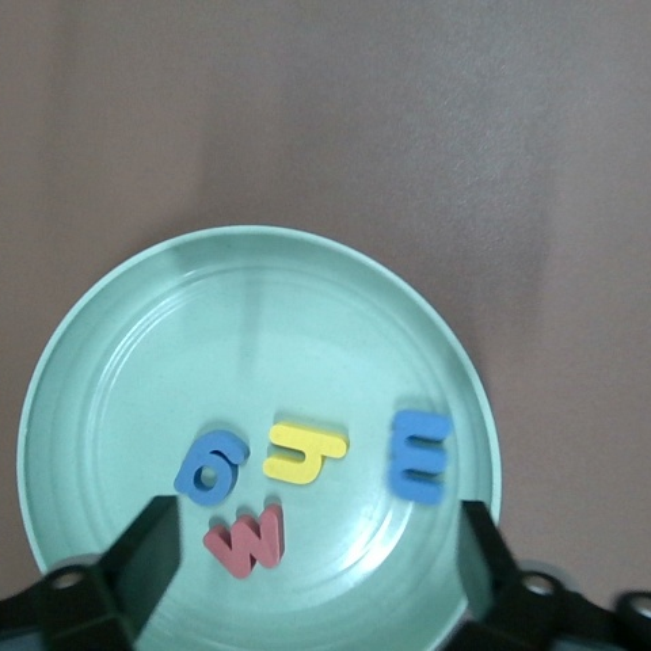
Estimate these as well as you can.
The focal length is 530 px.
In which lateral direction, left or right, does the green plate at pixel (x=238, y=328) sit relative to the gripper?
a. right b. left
b
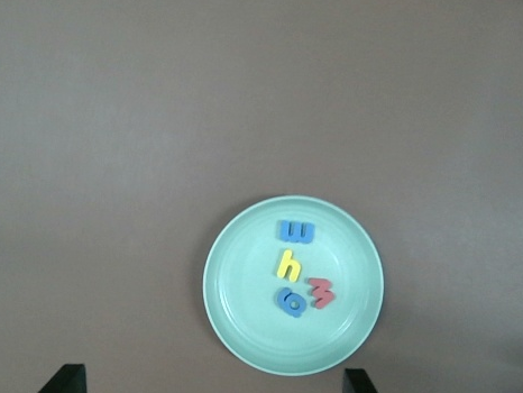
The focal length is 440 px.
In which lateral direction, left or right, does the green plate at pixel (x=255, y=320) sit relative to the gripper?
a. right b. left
a
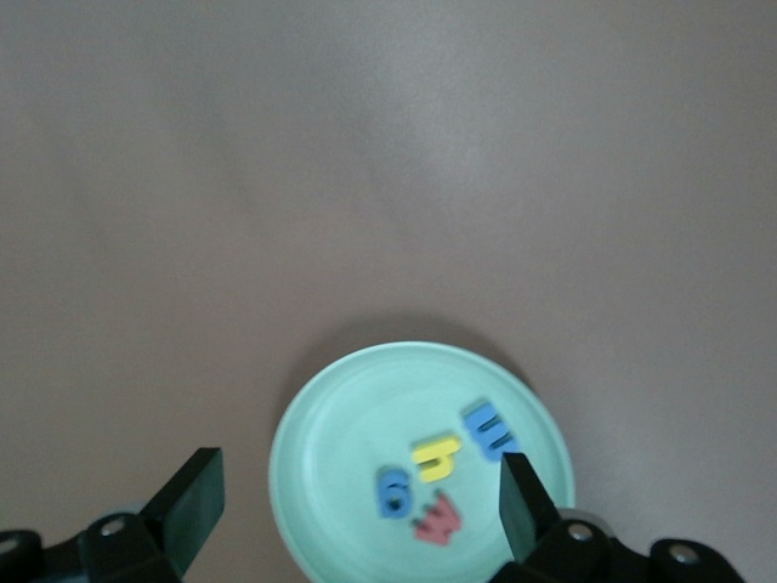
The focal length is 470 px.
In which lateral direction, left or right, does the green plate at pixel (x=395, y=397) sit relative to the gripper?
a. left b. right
b
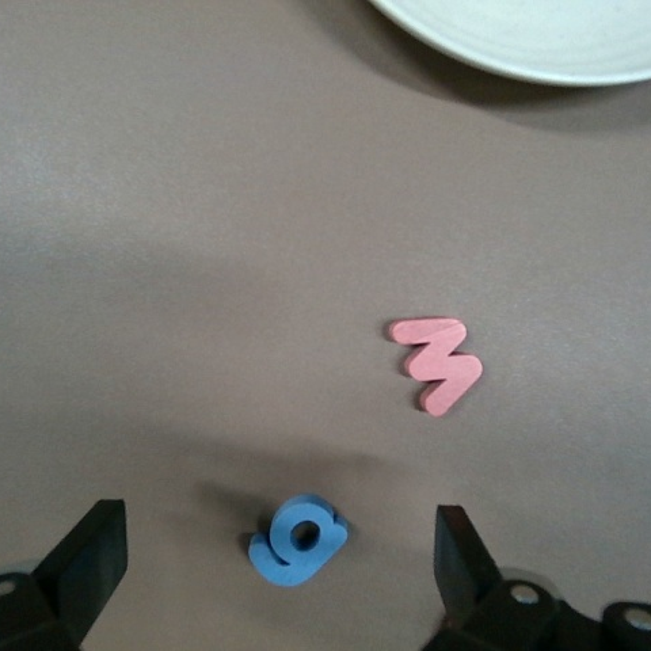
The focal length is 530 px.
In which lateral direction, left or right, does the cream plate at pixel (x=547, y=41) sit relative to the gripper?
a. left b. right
b
